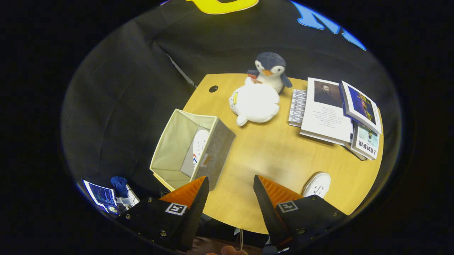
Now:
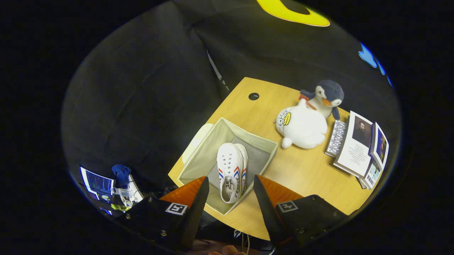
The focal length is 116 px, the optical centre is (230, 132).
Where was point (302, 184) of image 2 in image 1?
[272, 163]
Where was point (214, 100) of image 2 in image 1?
hidden
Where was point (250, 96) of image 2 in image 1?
[210, 89]
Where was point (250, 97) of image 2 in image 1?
[210, 90]
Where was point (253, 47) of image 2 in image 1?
[205, 46]
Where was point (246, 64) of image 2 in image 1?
[205, 63]
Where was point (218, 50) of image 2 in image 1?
[179, 56]
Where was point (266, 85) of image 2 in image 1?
[224, 76]
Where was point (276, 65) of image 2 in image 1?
[228, 56]
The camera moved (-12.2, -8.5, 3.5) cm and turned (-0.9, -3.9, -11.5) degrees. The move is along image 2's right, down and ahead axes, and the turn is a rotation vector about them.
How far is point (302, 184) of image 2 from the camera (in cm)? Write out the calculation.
In image 1: (272, 163)
Lens distortion: too large to triangulate
Depth ≈ 32.5 cm
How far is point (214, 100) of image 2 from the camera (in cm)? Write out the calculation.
In image 1: hidden, so can't triangulate
Depth ≈ 106.7 cm
